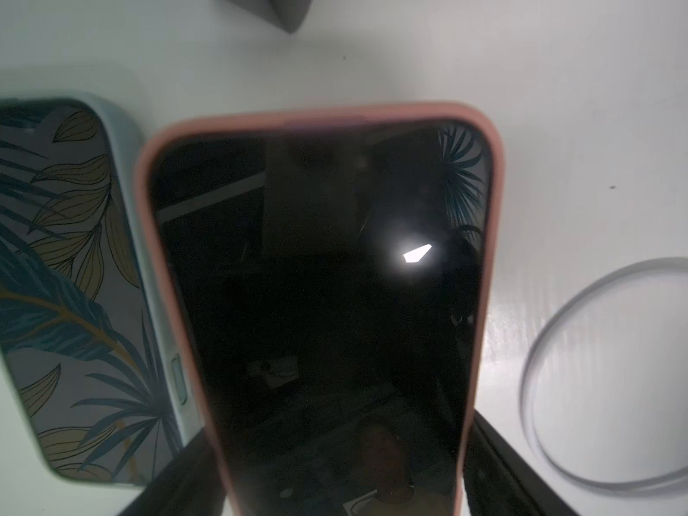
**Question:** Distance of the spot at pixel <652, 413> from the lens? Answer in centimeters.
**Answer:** 10.7 cm

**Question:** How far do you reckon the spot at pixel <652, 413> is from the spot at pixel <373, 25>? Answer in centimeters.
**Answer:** 15.9 cm

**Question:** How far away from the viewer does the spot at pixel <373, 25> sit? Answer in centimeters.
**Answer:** 8.1 cm

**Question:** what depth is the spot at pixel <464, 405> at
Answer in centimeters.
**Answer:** 8.1 cm

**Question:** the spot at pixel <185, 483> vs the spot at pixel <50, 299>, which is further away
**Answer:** The spot at pixel <50, 299>

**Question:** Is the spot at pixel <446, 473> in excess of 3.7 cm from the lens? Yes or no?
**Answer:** Yes

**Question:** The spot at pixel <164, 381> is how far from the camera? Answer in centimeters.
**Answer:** 11.0 cm

